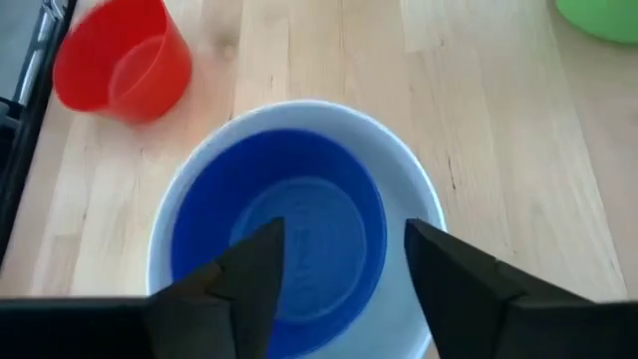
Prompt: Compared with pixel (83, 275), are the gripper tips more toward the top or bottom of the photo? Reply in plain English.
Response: The gripper tips are closer to the top edge than pixel (83, 275).

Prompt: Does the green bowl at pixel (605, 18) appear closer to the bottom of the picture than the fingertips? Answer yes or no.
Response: No.

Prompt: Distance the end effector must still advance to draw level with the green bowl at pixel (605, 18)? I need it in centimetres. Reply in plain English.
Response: Looking down the gripper's axis, the fingertips are behind the green bowl at pixel (605, 18) by 11.0 cm.

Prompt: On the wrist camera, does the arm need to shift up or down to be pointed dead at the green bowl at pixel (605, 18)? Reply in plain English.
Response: In the wrist camera image, pointing straight at the green bowl at pixel (605, 18) requires the gripper to move up.

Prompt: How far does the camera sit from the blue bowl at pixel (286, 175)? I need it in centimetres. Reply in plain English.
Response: From where the picture was taken, the blue bowl at pixel (286, 175) is about 21.4 cm away.

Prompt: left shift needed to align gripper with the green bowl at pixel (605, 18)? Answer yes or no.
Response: No.

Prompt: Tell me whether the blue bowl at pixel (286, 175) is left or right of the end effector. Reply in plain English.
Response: Relative to the end effector, the blue bowl at pixel (286, 175) falls on the left.

